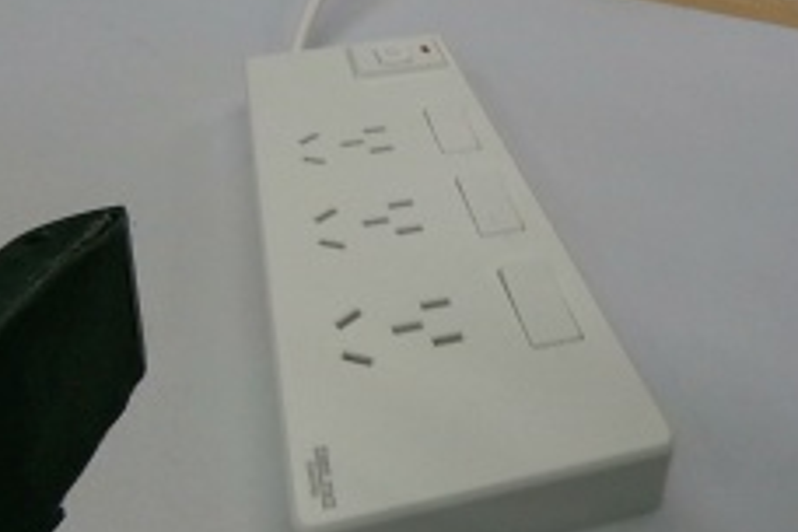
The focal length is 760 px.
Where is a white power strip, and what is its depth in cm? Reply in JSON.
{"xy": [477, 439], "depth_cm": 16.9}
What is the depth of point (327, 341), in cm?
19.2
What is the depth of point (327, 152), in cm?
25.9
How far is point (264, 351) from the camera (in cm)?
22.0
